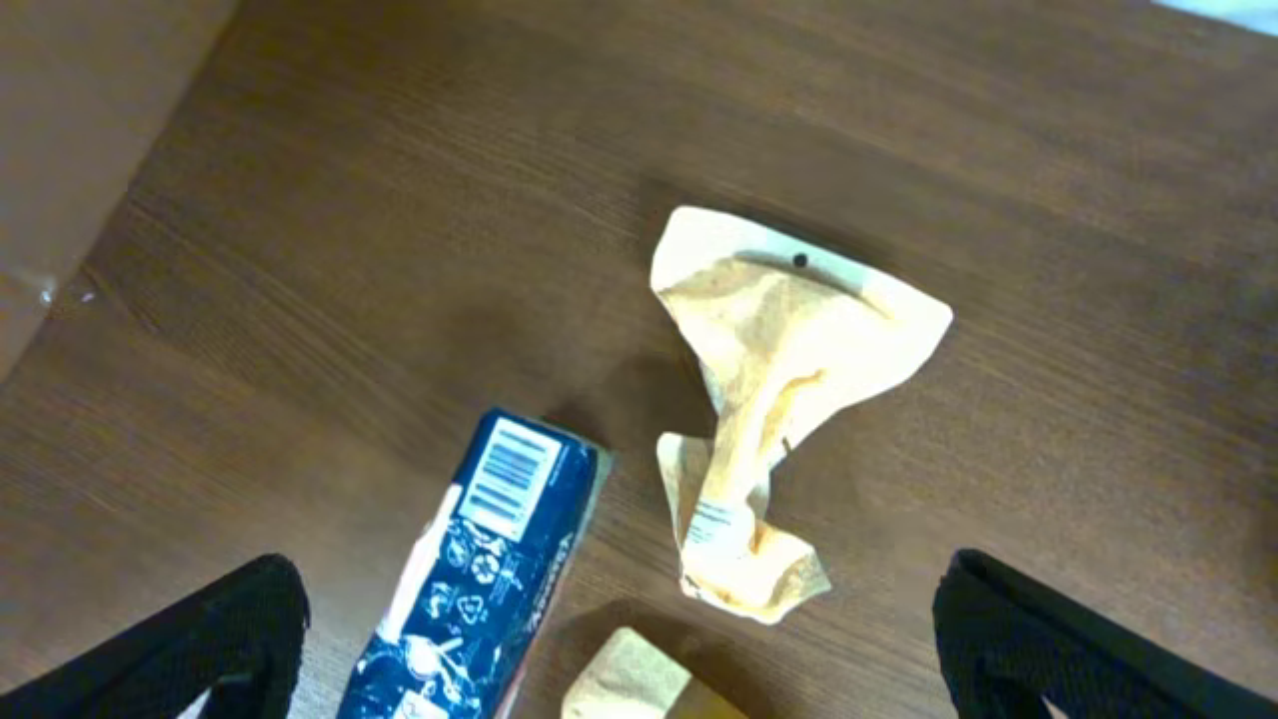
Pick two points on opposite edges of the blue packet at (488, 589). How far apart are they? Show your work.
True size ≈ 6.3 cm
Edges: (411, 557), (543, 613)
Size in the image = sqrt((543 - 411)^2 + (613 - 557)^2) = 143 px
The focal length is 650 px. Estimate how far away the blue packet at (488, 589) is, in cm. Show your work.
Depth = focal length * true size / size in the image = 650 * 6.3 / 143 = 28.6 cm
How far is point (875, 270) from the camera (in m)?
0.325
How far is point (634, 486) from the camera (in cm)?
34.7
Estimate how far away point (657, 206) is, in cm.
38.1
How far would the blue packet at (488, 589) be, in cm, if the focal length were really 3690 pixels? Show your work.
Depth = focal length * true size / size in the image = 3690 * 6.3 / 143 = 162.6 cm
